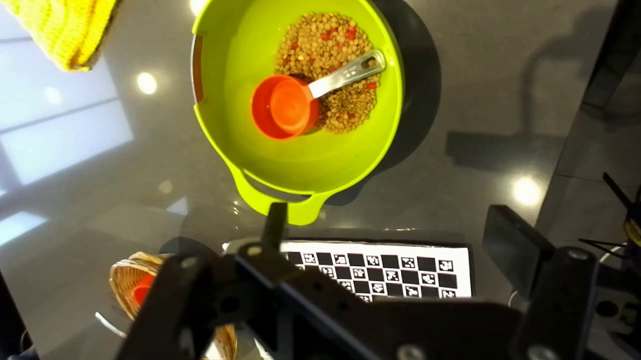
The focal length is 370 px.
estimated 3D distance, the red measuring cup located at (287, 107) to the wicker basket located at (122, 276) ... 35 cm
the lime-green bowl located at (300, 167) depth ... 37 cm
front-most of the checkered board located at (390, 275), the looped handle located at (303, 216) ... The looped handle
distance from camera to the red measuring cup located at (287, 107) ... 37 cm
